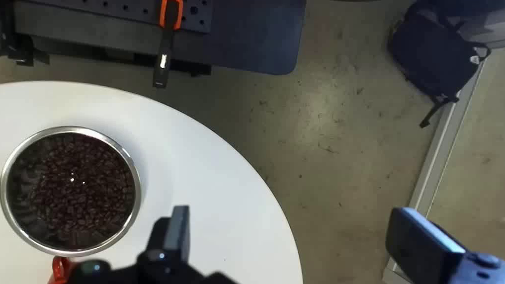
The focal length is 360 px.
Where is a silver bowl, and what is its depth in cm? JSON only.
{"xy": [59, 130], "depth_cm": 53.2}
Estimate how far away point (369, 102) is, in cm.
157.7
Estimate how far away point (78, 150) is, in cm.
57.5
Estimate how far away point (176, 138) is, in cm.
63.9
